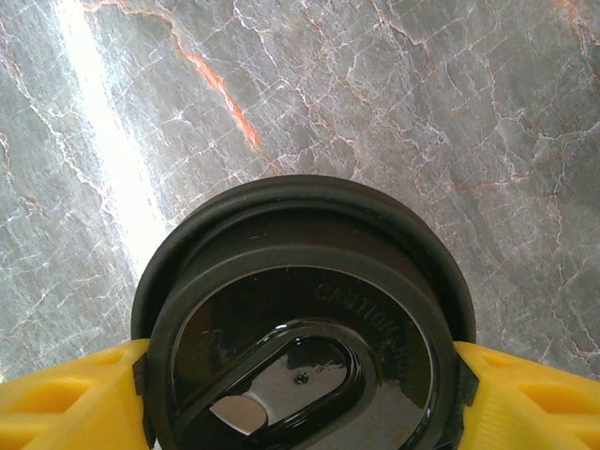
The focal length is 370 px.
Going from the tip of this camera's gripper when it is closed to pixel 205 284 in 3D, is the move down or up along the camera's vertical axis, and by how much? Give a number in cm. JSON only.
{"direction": "up", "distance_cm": 2.3}

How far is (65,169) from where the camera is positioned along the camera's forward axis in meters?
0.187

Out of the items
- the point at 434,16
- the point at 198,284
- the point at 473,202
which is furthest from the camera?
the point at 473,202

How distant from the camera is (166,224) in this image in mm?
196

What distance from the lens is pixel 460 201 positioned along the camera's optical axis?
0.651 feet

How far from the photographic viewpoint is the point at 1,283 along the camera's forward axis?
0.199 meters

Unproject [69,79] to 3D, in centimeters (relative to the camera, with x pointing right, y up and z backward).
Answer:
(-11.5, 7.0, -17.8)

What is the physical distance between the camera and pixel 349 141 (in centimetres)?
19.0

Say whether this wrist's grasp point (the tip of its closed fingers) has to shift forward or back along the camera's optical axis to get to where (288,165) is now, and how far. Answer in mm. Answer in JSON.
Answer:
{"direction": "forward", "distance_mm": 98}

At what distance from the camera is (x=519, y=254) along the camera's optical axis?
0.677 feet

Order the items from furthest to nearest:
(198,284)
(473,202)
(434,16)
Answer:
(473,202) > (434,16) > (198,284)

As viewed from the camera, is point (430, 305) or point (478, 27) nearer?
point (430, 305)

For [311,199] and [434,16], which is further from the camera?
[434,16]

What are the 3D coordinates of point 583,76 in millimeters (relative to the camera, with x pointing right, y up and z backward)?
(144, 75, -186)

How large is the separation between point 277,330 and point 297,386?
0.016 metres

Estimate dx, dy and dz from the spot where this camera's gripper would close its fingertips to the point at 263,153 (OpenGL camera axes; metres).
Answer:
(-0.021, 0.071, -0.096)

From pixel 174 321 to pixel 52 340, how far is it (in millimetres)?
182

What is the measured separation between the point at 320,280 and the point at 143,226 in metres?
0.148

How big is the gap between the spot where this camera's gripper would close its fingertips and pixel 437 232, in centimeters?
13.4

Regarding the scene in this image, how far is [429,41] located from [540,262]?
0.137m

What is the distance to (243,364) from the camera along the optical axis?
81 mm

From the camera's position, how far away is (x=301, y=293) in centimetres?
7.9

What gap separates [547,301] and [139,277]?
235 mm

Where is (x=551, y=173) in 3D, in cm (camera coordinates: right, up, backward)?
(13.4, 2.6, -19.7)

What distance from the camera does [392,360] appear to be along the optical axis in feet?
0.271

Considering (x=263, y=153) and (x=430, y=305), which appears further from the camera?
(x=263, y=153)
